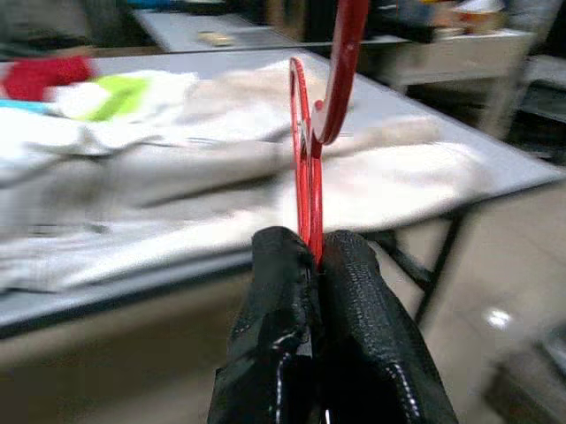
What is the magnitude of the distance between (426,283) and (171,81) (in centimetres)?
50.2

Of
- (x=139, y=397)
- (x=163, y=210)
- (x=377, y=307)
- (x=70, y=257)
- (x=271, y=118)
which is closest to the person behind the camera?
(x=377, y=307)

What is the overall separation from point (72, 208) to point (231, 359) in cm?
26.6

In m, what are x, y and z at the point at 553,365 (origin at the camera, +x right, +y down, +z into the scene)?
(0.429, 0.248, 0.573)

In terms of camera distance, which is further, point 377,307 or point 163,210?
point 163,210

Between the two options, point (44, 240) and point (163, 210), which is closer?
point (44, 240)

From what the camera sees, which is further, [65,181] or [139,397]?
[139,397]

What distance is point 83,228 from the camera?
10.69 inches

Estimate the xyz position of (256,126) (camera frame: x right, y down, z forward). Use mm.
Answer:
(-32, -100, 432)

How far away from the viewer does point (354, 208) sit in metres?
0.315

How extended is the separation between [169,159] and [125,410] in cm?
79.3

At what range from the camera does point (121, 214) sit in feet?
0.950

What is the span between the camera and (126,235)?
27.3 cm

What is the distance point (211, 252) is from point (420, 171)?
0.214 meters

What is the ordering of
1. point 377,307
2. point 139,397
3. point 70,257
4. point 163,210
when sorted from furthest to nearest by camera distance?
point 139,397
point 163,210
point 70,257
point 377,307

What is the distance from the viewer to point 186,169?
11.80 inches

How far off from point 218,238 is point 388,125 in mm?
240

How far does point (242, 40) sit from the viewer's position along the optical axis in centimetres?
95.8

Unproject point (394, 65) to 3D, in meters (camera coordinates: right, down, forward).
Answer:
(0.336, -0.435, 1.080)

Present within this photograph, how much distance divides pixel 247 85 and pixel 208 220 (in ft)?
1.028

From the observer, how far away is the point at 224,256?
26.6 centimetres

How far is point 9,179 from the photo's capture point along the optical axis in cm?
23.6

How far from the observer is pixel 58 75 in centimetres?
54.5
